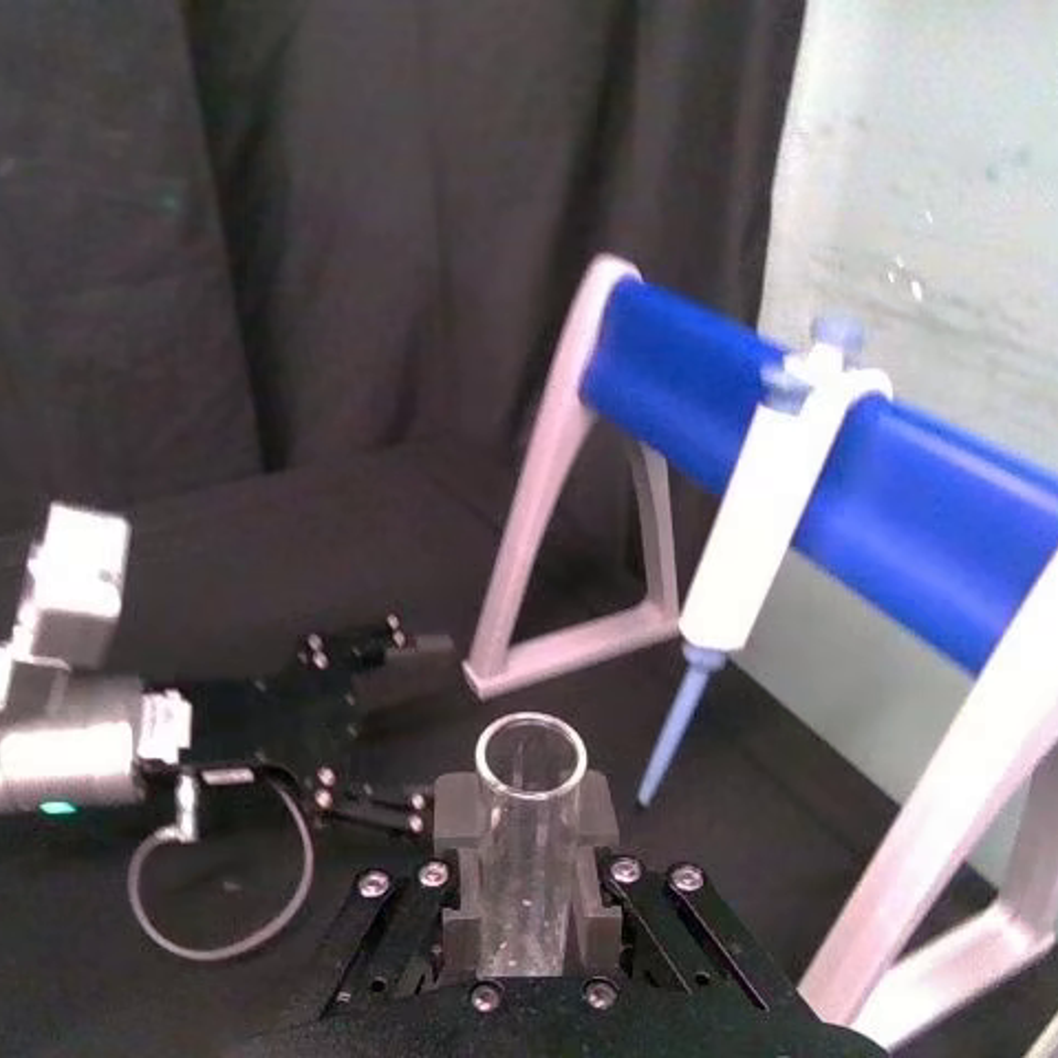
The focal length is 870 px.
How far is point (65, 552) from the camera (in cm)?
27.9
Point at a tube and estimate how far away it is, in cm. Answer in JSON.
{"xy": [532, 761], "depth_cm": 15.3}
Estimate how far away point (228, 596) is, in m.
0.671
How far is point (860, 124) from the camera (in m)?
0.724
